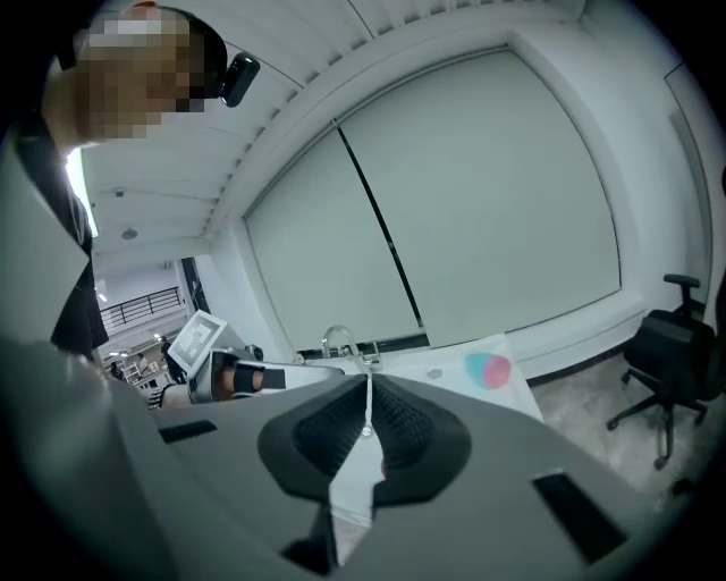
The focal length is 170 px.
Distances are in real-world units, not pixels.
The estimated distance from the point at (211, 281) to the point at (492, 276) is 422.8 cm.
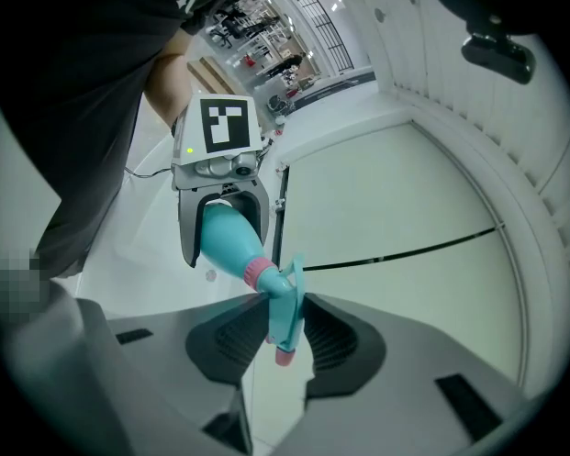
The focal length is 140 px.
The estimated distance from the point at (240, 166) to the point at (327, 203) is 136.1 cm.
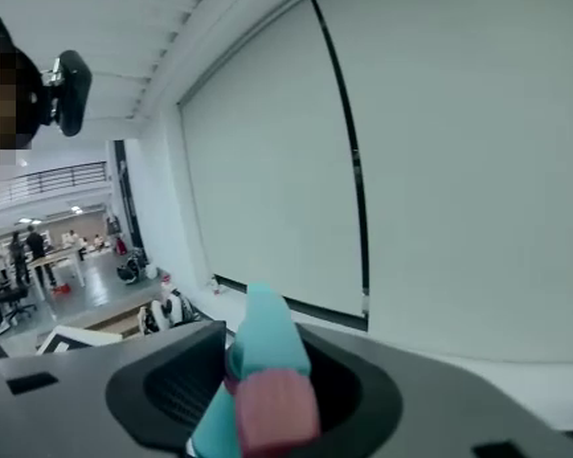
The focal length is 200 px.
The estimated distance from the point at (90, 234) to the point at (171, 279) is 428.9 cm.
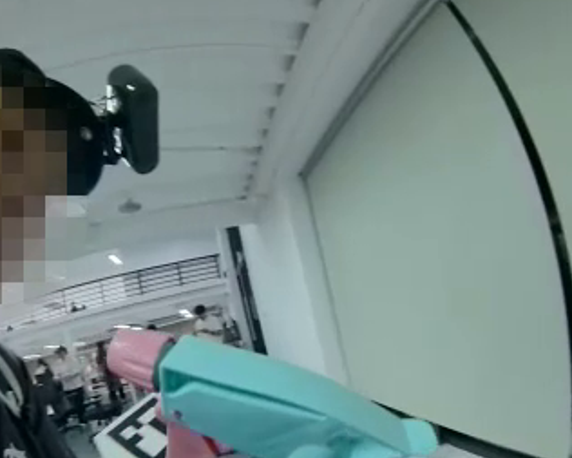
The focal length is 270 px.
The estimated distance from the point at (178, 96) to the point at (545, 210) is 205.0 cm.
